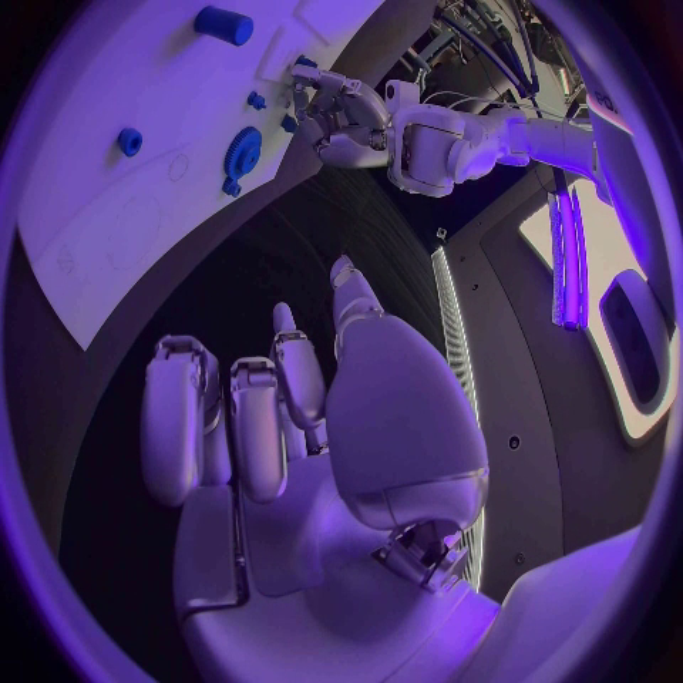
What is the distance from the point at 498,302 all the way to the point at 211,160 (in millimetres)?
2214

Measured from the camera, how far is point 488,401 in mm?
1180

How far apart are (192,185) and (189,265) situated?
0.14 metres

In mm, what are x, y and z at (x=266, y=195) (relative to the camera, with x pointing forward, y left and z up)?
(393, 166, 281)

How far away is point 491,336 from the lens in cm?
141.8

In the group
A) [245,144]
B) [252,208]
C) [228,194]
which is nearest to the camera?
[245,144]

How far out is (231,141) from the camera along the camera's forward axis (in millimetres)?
156

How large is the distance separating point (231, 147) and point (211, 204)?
2.79 inches

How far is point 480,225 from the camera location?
87.73 inches

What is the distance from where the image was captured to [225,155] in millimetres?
165

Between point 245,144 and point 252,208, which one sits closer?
point 245,144

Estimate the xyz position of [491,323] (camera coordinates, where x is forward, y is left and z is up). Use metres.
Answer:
(1.468, -1.476, 0.135)

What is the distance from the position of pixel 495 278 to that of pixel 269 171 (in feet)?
7.63

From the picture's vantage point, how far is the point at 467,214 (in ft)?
7.94

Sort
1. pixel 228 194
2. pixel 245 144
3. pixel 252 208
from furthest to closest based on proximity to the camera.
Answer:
pixel 252 208, pixel 228 194, pixel 245 144

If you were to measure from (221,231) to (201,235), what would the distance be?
0.199 feet

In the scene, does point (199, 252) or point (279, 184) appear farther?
point (279, 184)

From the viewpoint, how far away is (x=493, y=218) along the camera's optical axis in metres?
2.04

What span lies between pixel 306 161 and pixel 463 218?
316.8 centimetres

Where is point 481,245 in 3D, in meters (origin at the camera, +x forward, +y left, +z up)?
(2.030, -1.965, 1.041)

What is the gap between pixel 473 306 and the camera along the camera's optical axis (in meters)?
1.75

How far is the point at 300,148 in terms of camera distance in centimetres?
36.7
